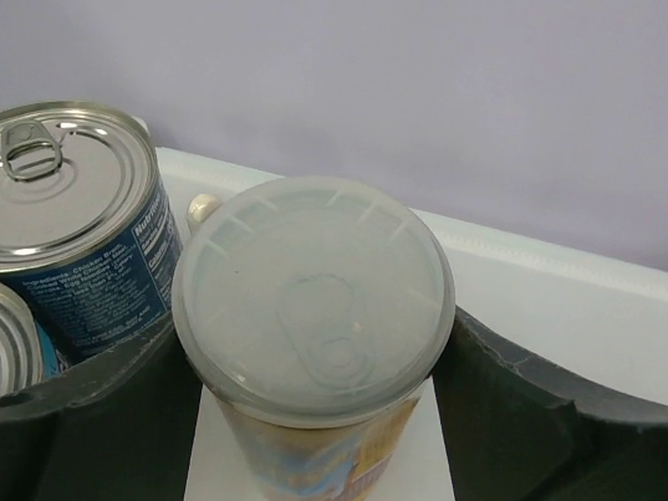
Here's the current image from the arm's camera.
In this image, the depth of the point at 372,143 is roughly 32.2 cm.
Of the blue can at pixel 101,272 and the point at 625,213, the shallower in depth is the blue can at pixel 101,272.
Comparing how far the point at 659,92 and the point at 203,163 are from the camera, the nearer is the point at 659,92.
